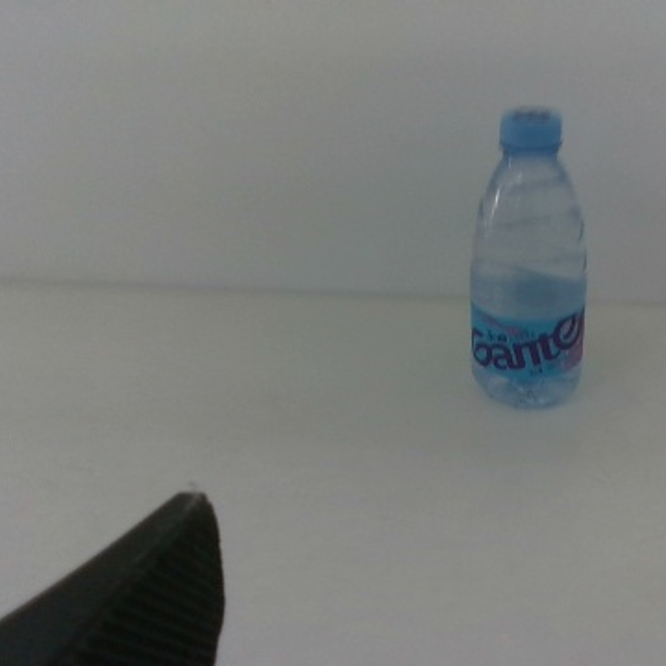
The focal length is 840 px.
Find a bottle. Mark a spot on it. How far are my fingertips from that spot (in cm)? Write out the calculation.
Where the fingertips would meet: pixel (477, 554), depth ≈ 11.9 cm
Bottle: pixel (528, 241), depth ≈ 43.0 cm
Ahead = object depth - fingertip depth = 43.0 - 11.9 = 31.1 cm
Right of the fingertips ≈ 4.4 cm
Down from the fingertips ≈ -7.8 cm
Total distance = √(ahead² + right² + down²) = √(31.1² + 4.4² + (-7.8)²) = 32.4 cm
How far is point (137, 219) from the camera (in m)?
0.618
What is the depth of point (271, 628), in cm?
34.7
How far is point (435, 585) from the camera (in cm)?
36.6
